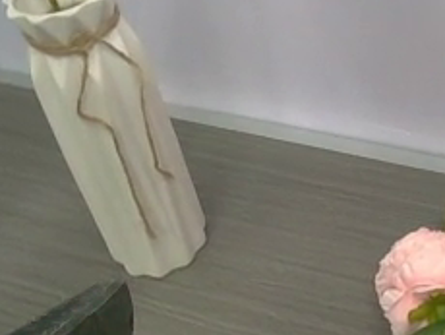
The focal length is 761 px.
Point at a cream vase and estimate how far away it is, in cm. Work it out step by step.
Position in the image: (103, 115)
Opposite edges: (56, 141), (160, 98)
Apparent span = sqrt((160 - 56)**2 + (141 - 98)**2) = 113 px
Physical span ~ 7.6 cm
Depth = focal length * physical span / apparent span = 761 * 7.6 / 113 = 51.2 cm
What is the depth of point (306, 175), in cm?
67.9
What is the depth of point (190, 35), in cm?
72.4
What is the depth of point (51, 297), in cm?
61.3
